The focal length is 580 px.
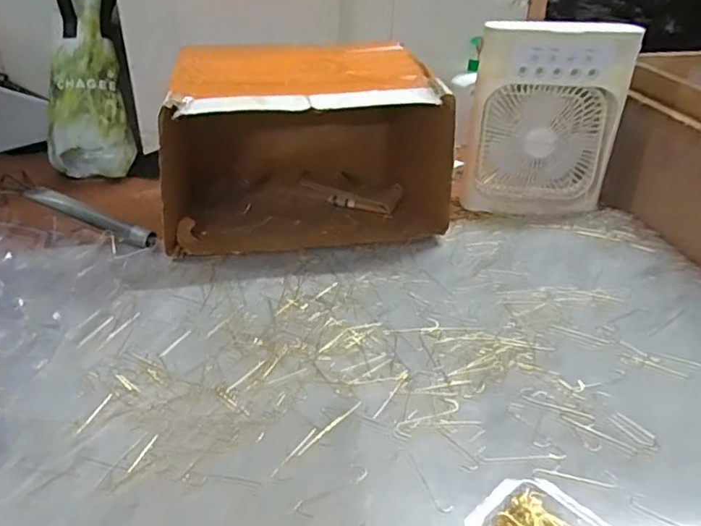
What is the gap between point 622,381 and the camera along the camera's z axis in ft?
1.805

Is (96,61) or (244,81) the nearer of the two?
(244,81)

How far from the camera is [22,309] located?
1.986 ft

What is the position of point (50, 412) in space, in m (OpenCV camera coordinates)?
(-0.266, 0.132, 0.491)

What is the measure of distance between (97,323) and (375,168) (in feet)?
1.648

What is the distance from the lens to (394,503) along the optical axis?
42.8 cm

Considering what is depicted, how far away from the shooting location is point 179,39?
2.883ft

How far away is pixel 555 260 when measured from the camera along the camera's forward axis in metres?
0.736

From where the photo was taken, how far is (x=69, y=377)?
0.534m

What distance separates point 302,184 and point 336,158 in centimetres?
10.2

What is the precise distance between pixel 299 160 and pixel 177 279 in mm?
337

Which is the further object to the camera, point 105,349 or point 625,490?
point 105,349

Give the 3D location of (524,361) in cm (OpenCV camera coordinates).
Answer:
(16.6, 9.4, 56.8)

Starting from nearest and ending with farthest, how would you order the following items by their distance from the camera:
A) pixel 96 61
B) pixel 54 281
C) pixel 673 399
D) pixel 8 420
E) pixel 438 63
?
pixel 8 420 < pixel 673 399 < pixel 54 281 < pixel 96 61 < pixel 438 63

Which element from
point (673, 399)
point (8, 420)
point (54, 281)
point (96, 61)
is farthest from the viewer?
point (96, 61)

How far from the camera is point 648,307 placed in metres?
0.656

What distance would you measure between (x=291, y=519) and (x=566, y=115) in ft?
2.178

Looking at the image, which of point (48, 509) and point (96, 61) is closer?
point (48, 509)

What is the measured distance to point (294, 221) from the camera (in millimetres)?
771

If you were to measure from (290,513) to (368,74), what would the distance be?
522 millimetres

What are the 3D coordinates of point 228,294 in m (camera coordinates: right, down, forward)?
(-0.141, 0.036, 0.652)

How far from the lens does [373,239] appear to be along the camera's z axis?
0.764 m

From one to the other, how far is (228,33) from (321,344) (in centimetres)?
55.8
